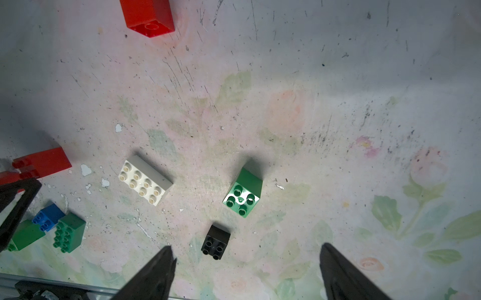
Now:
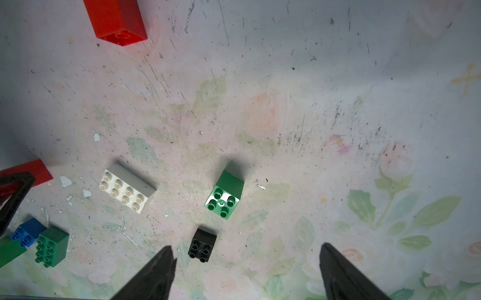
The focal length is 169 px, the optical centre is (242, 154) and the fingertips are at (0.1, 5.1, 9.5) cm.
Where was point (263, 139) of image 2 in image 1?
[285, 138]
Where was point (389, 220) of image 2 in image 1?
[416, 230]
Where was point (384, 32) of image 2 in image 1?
[426, 28]
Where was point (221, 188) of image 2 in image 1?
[241, 185]
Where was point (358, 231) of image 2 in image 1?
[381, 240]
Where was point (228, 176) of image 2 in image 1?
[246, 173]
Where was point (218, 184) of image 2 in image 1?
[237, 181]
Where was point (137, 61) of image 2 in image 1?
[163, 53]
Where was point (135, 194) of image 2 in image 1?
[153, 187]
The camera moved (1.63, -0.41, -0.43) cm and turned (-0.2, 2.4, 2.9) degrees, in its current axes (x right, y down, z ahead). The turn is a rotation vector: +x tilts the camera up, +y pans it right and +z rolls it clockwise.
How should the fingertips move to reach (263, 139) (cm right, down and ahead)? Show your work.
Match in image 1: (285, 138)
Lens distortion: small
With the camera's turn undone = (285, 138) rotated by (0.2, -2.4, -2.9) degrees = (277, 136)
Disparity in x = 277 − 263 = 14 px
Pixels from centre = 277 − 242 = 35 px
Depth = (focal length × move right − pixels from centre × move ahead) ÷ disparity = (169 × 1.63 − 35 × (-0.43)) ÷ 14 = (275.47 − (-15.05)) ÷ 14 = 290.52 ÷ 14 = 20.8 cm
Right of the camera ≈ 2.5 cm
Down from the camera ≈ -1.7 cm
Offset = (right, down, depth) − fingertips = (2.5, -1.7, 20.8) − (0.1, 5.1, 9.5) = (2.4, -6.8, 11.3) cm
Between the fingers? no
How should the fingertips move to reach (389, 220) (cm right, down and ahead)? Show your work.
Match in image 1: (416, 230)
Lens distortion: small
With the camera's turn undone = (416, 230) rotated by (0.2, -2.4, -2.9) degrees = (405, 218)
Disparity in x = 405 − 389 = 16 px
Pixels from centre = 405 − 242 = 163 px
Depth = (focal length × move right − pixels from centre × move ahead) ÷ disparity = (169 × 1.63 − 163 × (-0.43)) ÷ 16 = (275.47 − (-70.09)) ÷ 16 = 345.56 ÷ 16 = 21.6 cm
Right of the camera ≈ 18.8 cm
Down from the camera ≈ 7.8 cm
Offset = (right, down, depth) − fingertips = (18.8, 7.8, 21.6) − (0.1, 5.1, 9.5) = (18.7, 2.7, 12.1) cm
Between the fingers? no
